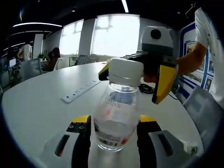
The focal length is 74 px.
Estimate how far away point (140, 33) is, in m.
1.92
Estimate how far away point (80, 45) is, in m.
2.61
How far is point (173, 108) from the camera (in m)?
0.27
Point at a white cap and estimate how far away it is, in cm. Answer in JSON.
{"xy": [125, 72], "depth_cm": 5.6}
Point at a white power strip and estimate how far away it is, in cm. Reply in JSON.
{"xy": [81, 91], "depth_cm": 33.4}
